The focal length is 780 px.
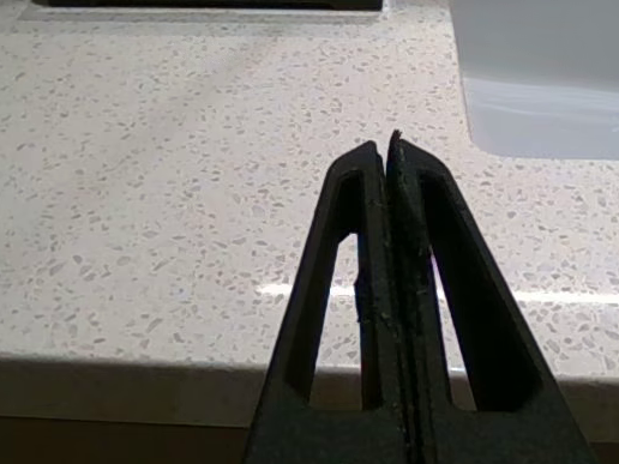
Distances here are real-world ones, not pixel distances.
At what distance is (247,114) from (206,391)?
0.163 m

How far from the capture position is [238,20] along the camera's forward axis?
48.0cm

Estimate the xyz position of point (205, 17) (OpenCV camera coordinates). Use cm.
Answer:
(-6.5, -13.4, 48.3)

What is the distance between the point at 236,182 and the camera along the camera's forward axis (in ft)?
1.176

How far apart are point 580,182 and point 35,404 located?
0.251 m

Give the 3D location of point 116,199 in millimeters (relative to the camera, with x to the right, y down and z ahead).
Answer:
(-86, -15, 351)

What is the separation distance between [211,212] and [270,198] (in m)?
0.027

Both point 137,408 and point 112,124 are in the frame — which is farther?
point 112,124

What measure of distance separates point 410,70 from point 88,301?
0.225m

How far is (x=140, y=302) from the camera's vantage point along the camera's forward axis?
30.5cm

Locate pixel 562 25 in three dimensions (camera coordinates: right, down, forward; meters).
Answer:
(0.207, -0.169, 0.628)

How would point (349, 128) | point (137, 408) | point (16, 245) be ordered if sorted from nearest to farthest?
point (137, 408) < point (16, 245) < point (349, 128)

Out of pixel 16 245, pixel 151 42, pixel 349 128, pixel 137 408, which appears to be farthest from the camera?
pixel 151 42

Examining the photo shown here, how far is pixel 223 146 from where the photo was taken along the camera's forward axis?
1.245 feet

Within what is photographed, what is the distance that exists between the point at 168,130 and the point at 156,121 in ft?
0.034

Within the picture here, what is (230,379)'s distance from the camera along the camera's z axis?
0.938ft

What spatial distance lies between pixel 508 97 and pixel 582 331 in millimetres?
398

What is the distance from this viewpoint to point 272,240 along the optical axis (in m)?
0.329

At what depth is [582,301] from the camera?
0.298 m

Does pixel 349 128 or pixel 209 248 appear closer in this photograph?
pixel 209 248

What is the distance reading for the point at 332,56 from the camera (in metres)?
0.446

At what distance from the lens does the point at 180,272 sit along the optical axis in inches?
12.46
